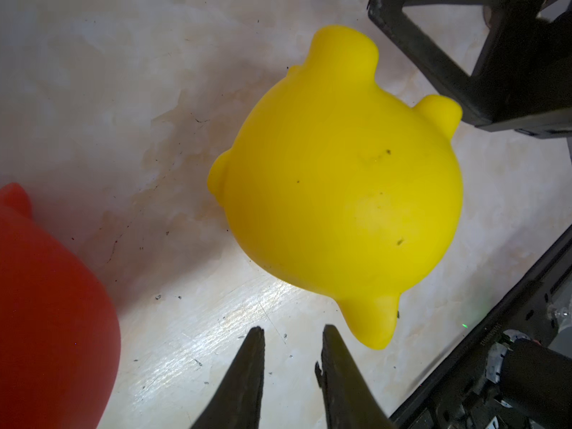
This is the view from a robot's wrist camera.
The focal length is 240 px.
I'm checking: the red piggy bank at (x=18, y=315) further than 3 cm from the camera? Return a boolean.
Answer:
true
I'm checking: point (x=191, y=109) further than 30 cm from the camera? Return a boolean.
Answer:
false
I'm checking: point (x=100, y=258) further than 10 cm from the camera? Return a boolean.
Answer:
true
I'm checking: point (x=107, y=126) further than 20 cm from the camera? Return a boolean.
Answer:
false
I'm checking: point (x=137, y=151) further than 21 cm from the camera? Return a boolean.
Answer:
false
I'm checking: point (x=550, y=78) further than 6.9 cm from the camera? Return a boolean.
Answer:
true
